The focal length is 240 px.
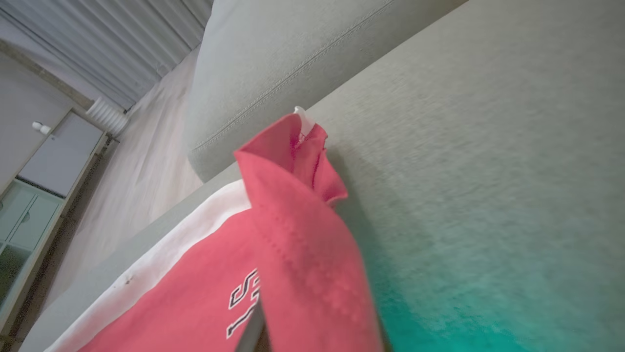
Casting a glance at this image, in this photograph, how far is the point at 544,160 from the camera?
9.5 cm

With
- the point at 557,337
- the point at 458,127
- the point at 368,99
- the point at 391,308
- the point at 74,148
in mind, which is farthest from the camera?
the point at 74,148

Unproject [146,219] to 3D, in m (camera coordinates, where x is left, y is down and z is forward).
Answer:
(0.837, 0.120, 1.197)

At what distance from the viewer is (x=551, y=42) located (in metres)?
0.12

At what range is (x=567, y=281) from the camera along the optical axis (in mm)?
73

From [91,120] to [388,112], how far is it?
321.5 centimetres

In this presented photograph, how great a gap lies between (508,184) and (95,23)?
403.7cm

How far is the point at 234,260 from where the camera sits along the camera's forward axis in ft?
0.41

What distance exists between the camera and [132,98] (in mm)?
3215

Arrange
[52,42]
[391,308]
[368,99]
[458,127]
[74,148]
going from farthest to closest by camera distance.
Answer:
[52,42] → [74,148] → [368,99] → [458,127] → [391,308]

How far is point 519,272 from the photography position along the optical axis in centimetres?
8.1

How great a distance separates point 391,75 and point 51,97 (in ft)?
12.19

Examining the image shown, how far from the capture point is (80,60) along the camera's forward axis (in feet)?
9.10

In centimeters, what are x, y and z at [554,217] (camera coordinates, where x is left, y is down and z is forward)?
(-8.7, 0.8, 8.4)

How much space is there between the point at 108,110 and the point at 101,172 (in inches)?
32.92

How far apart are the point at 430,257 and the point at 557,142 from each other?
0.07 metres

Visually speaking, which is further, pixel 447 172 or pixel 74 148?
pixel 74 148

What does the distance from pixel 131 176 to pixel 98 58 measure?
2.31m

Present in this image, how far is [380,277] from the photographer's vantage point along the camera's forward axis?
10.4 cm

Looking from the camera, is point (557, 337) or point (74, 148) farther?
point (74, 148)

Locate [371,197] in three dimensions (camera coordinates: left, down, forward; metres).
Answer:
(-0.031, 0.001, 0.128)

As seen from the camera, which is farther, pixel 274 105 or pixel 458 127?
pixel 274 105

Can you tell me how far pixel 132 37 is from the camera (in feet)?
9.01
